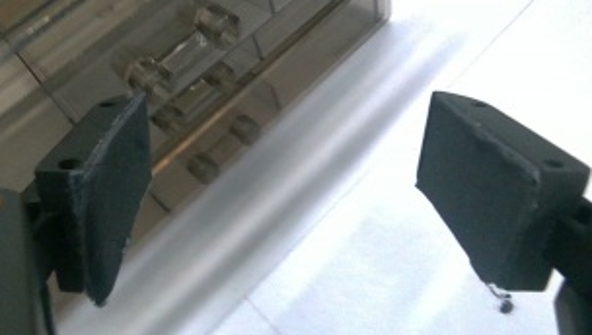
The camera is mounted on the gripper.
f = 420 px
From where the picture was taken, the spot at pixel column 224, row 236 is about 0.18 metres away.
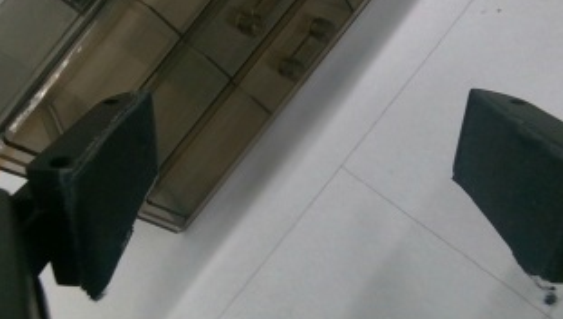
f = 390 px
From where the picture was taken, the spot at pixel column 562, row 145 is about 0.07 metres away.
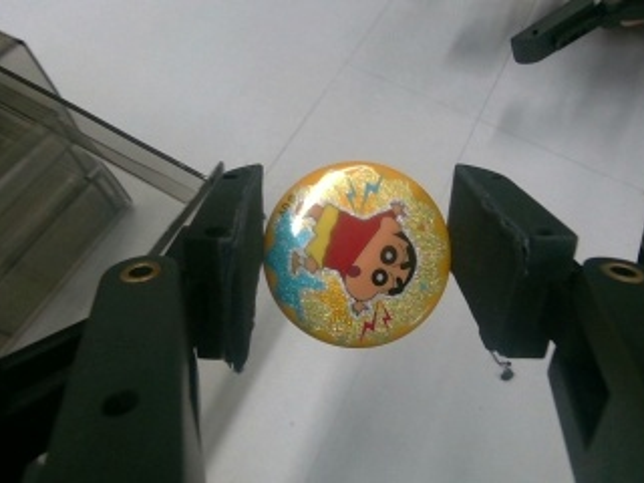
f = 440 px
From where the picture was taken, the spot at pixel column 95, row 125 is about 0.14 metres away.
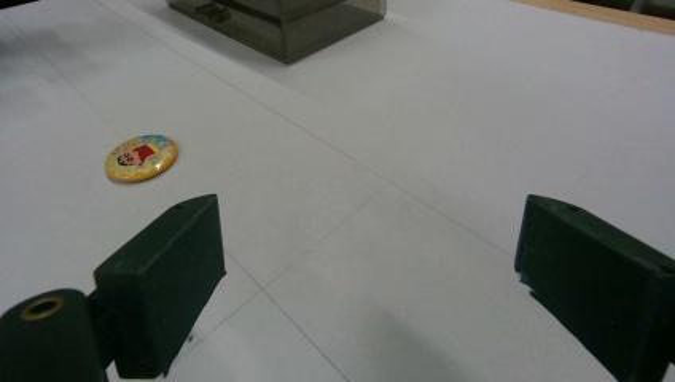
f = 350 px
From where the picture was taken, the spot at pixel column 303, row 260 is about 0.17 metres away.
